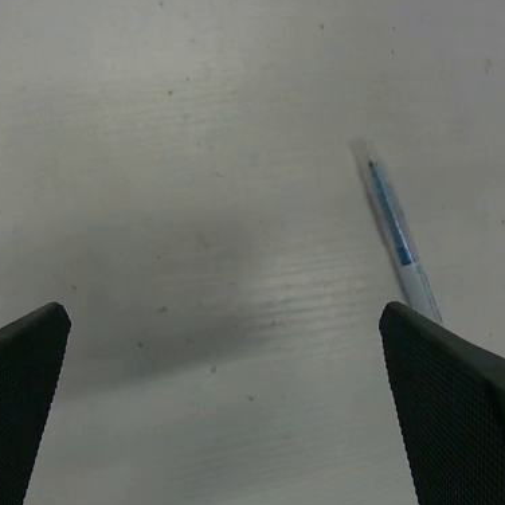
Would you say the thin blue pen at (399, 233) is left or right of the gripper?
Right, that's it.
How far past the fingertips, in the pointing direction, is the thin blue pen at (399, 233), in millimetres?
Around 73 mm to go.
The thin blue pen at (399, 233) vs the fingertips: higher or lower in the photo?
The thin blue pen at (399, 233) is higher in the photo.
